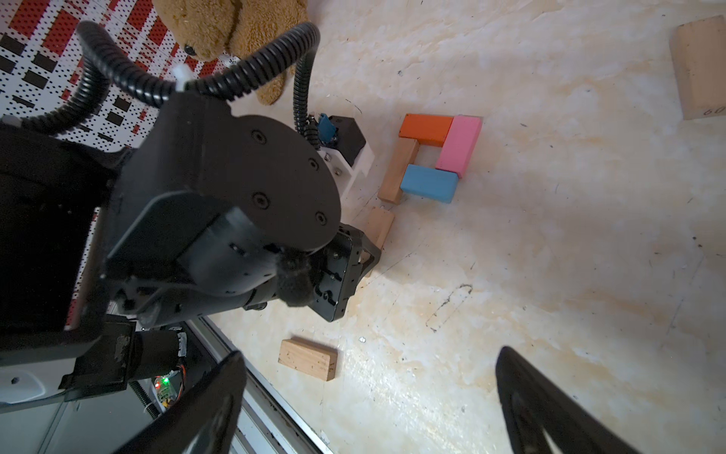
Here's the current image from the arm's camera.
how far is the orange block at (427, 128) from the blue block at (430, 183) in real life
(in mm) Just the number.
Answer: 65
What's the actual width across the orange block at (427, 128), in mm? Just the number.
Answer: 33
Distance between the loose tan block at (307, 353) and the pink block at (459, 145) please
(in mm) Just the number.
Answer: 275
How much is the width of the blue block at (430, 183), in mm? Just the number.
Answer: 31
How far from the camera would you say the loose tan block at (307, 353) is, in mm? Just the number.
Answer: 293
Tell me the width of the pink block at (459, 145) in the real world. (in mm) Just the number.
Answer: 32
